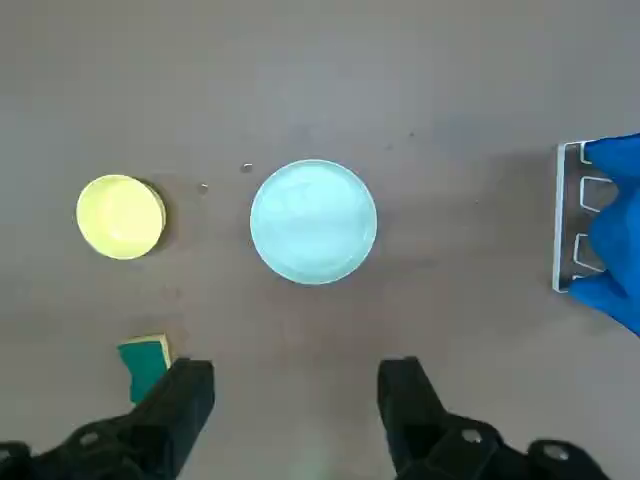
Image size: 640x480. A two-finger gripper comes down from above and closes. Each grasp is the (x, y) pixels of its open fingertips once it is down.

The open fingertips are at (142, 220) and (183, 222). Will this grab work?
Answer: Yes

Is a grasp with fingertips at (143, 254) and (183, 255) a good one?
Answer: No

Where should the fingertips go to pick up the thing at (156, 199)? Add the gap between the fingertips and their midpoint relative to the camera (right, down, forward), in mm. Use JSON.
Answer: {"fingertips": [[138, 236], [148, 258]], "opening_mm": 36, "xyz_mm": [-268, 5, 574]}

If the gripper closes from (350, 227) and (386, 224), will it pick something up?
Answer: Yes

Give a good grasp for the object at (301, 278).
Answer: [[356, 227], [381, 230]]

